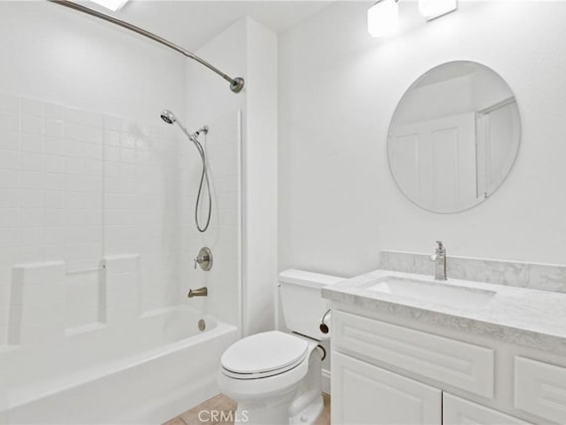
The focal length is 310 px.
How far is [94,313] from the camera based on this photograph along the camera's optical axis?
2026 millimetres

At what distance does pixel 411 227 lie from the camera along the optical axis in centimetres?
153

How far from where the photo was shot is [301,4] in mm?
1866

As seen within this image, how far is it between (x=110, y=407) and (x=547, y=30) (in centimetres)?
242

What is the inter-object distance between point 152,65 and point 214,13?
2.40 ft

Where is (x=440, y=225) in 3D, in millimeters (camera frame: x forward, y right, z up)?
(1450, 735, -61)

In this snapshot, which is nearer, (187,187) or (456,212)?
(456,212)

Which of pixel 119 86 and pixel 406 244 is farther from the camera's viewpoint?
pixel 119 86

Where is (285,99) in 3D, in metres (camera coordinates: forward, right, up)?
(2.10, 0.02, 0.78)

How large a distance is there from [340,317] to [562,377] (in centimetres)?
62

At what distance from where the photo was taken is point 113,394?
1401 mm

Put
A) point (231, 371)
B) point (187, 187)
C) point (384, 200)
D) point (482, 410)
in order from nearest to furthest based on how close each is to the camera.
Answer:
point (482, 410) < point (231, 371) < point (384, 200) < point (187, 187)

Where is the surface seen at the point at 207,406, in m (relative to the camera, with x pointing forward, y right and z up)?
(1.75, -0.44, -1.12)

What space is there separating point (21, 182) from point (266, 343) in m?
1.69

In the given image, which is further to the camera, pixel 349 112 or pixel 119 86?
pixel 119 86

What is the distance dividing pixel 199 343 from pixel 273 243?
0.78 metres

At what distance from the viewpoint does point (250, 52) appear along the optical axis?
198 centimetres

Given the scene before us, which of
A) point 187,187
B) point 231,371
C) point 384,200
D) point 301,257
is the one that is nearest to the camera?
point 231,371

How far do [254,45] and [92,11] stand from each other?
0.95 m

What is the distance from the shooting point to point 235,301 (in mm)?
1988

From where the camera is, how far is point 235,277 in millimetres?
1991

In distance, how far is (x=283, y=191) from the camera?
6.92 feet

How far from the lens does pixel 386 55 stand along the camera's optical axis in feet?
5.29
